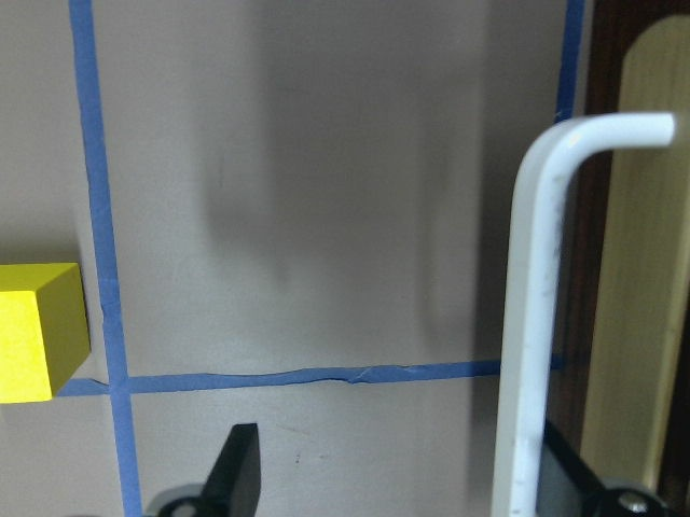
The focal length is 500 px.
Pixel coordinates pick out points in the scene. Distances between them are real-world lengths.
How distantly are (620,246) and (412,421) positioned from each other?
7.29 inches

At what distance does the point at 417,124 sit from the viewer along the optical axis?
10.29 inches

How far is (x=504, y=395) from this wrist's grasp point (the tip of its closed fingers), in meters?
0.04

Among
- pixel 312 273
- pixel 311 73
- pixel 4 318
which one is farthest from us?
pixel 312 273

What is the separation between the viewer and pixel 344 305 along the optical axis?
27.9 centimetres

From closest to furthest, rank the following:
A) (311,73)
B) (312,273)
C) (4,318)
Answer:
1. (4,318)
2. (311,73)
3. (312,273)

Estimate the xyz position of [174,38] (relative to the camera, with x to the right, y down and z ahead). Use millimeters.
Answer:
(-82, -105, 236)

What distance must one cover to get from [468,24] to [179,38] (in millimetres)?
142

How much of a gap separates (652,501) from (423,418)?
0.678 feet

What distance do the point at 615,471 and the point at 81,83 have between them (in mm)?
270

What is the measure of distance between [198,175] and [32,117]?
8.0cm

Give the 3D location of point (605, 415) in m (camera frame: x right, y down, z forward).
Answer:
(0.084, 0.051, 0.163)

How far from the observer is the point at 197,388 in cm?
27.9

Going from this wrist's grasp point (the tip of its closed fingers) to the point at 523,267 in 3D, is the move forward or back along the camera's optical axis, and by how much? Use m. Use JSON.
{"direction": "back", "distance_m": 0.039}

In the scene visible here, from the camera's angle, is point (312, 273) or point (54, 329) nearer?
point (54, 329)

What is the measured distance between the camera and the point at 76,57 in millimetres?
232

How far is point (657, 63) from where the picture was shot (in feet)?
0.48

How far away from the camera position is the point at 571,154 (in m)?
0.11

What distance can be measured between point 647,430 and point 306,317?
17.4 cm

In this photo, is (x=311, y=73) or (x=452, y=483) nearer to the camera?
(x=311, y=73)

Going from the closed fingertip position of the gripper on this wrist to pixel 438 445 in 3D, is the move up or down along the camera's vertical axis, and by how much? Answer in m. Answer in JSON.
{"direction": "down", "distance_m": 0.057}

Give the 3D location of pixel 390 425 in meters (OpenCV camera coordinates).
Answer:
(0.026, 0.100, 0.302)

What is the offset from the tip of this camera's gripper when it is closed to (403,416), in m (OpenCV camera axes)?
(0.021, 0.036, 0.141)

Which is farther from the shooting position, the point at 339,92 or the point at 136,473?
the point at 136,473

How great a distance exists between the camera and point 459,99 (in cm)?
26.1

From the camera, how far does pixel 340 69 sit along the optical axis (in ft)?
0.82

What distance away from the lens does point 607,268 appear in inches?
6.40
